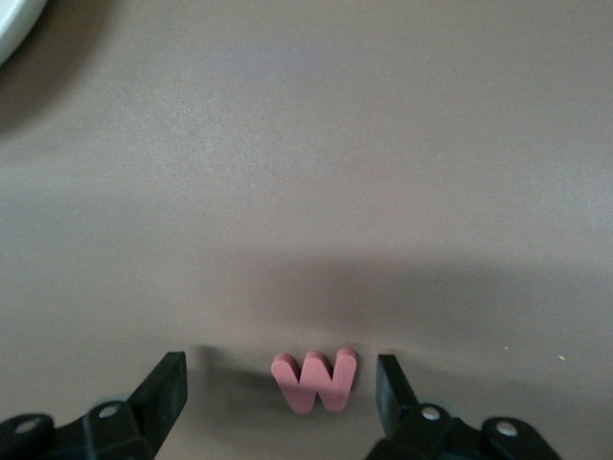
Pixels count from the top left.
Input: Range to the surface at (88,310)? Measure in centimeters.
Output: Approximately 16.6 cm.
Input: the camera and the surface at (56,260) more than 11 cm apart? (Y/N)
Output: Y.
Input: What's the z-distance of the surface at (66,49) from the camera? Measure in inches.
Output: Approximately 6.3 in.
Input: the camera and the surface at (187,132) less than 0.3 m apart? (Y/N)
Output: Y.
